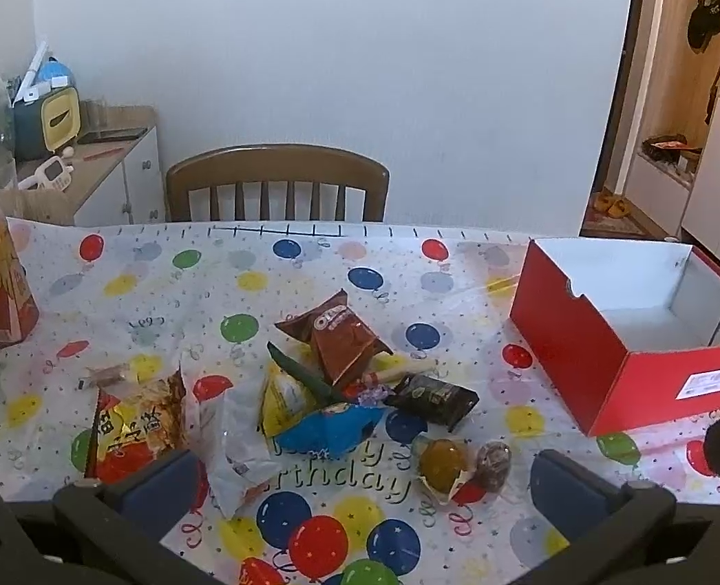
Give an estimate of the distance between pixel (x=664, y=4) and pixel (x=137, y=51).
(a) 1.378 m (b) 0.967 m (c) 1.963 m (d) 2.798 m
(d)
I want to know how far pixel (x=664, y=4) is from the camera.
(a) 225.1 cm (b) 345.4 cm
(a)
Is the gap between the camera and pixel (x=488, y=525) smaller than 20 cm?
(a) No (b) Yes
(a)
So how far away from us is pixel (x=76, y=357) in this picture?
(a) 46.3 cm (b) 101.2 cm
(a)
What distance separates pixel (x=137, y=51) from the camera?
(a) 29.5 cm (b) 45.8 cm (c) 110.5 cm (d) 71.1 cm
(c)
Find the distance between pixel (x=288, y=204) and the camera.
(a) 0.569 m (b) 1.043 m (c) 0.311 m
(b)
